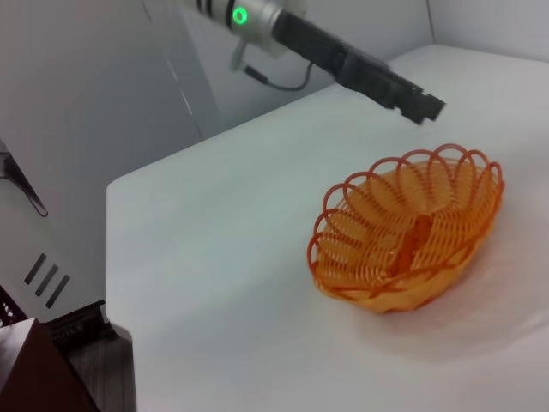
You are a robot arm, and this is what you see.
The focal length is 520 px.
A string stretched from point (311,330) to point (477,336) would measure 0.11 metres.
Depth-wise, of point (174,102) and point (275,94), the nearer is point (275,94).
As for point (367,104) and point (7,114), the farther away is point (7,114).
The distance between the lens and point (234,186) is 0.65 metres.
